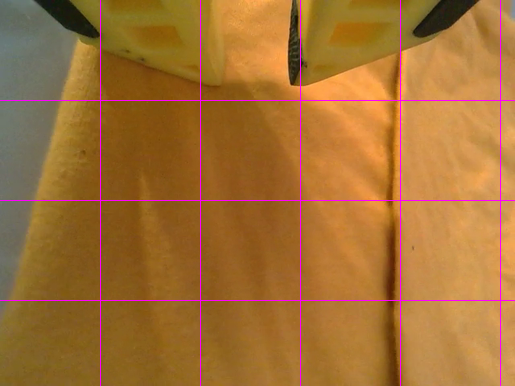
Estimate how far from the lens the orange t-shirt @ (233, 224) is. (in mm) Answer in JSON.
{"estimate_mm": 78}
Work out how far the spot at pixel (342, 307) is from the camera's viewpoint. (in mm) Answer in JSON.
{"estimate_mm": 89}
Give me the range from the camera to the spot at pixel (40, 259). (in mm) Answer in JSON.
{"estimate_mm": 61}
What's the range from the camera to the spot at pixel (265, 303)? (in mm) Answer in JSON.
{"estimate_mm": 77}
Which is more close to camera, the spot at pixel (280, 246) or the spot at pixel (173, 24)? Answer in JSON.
{"estimate": "spot at pixel (173, 24)"}
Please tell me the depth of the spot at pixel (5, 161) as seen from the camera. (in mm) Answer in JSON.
{"estimate_mm": 61}
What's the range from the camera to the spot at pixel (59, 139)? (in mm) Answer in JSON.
{"estimate_mm": 67}
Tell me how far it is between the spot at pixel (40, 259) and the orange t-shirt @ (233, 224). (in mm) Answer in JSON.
{"estimate_mm": 40}
